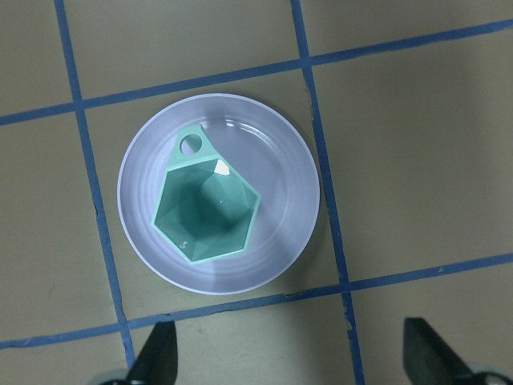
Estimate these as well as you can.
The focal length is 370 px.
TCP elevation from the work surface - 23.6 centimeters
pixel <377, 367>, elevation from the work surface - 0.0 centimeters
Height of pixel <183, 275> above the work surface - 1.8 centimeters
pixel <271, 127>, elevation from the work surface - 1.8 centimeters
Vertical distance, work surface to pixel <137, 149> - 2.2 centimeters
